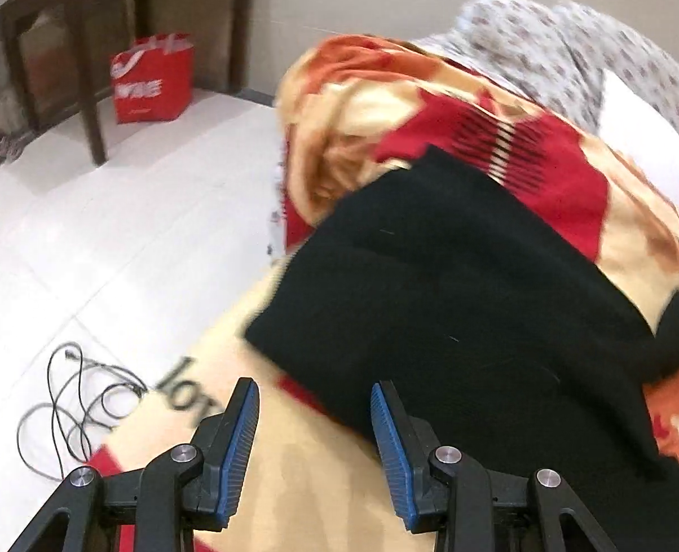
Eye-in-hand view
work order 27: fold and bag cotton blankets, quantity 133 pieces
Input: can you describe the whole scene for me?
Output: a black piece of fabric is spread over a red, orange and cream blanket, with a pale patterned fabric and something white behind it. on the left there's a light tiled floor with a loose dark cable and a red bag near some dark furniture legs. two black gripper fingers with blue pads poke in from the bottom.
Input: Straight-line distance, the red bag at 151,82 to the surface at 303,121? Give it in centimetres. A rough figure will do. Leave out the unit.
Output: 116
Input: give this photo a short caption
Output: gripper above black cloth on a blanket
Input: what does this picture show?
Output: a two-fingered gripper is held over a bed where a black cloth lies on a colorful blanket.
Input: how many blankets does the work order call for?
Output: 133 pieces
